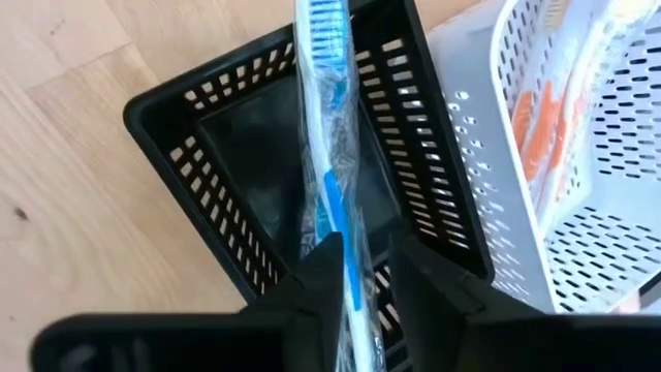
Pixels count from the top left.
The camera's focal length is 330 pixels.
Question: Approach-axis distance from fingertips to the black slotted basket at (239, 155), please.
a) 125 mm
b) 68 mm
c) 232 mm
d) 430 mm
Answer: b) 68 mm

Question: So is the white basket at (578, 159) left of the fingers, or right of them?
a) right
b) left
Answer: a) right

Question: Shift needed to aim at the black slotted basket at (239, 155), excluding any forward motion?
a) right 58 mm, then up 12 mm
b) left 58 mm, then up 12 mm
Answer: b) left 58 mm, then up 12 mm

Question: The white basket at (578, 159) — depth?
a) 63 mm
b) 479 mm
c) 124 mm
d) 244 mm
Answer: d) 244 mm

